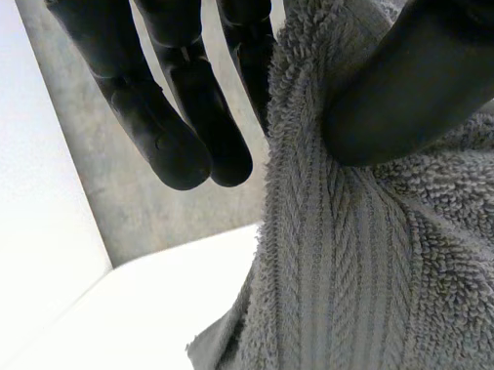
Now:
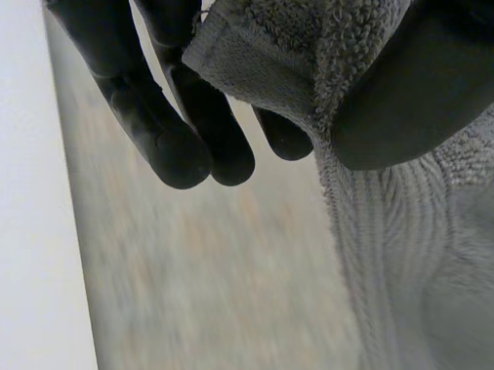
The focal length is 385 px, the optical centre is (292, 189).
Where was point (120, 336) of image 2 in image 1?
[74, 97]
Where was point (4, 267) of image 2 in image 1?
out of view
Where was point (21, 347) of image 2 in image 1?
out of view
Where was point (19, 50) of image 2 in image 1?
out of view
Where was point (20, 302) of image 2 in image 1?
out of view
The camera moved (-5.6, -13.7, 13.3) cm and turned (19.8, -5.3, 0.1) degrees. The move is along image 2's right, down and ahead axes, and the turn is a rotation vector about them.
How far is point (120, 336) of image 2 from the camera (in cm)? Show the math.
In image 1: (74, 97)
Lens distortion: small
Without the rotation = (74, 97) rotated by (-19.8, 5.3, -0.1) degrees = (123, 233)
Disparity in y = 233 - 336 = -103 px
Pixels from centre = 233 - 189 = 44 px
Depth = (focal length * move down - pixels from centre * move ahead) / disparity = (385 * (-13.7) - 44 * 13.3) / (-103) = (-5274.5 - 585.2) / (-103) = -5859.7 / (-103) = 56.9 cm
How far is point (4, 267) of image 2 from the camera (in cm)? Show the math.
In image 1: out of view, so can't triangulate
Estimated depth ≈ 43.3 cm
